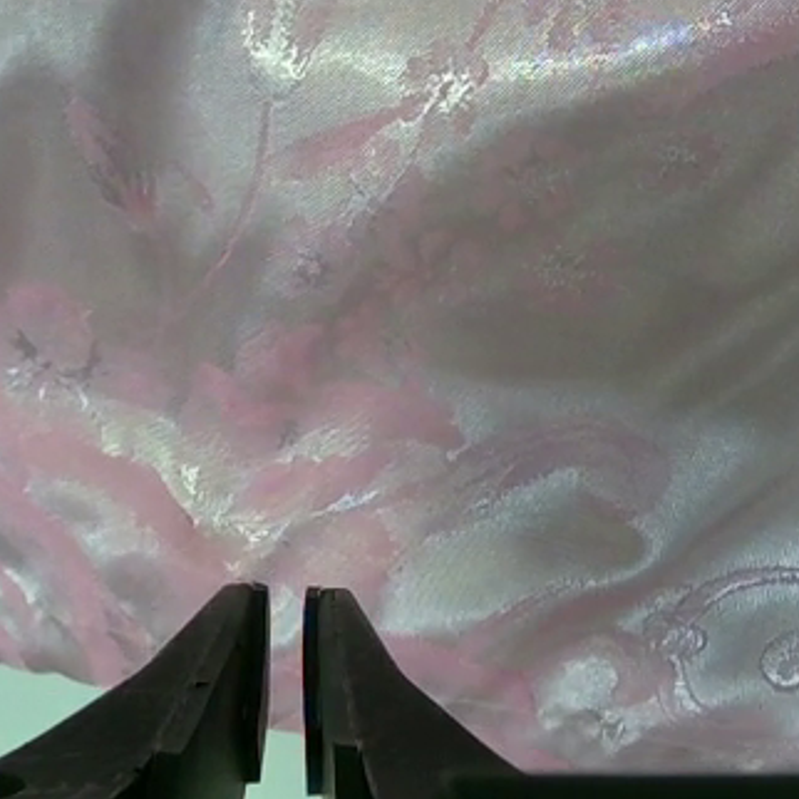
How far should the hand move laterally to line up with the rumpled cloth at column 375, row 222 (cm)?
Right: 1.4 centimetres
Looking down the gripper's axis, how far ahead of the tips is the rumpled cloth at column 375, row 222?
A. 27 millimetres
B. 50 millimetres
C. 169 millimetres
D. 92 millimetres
B. 50 millimetres
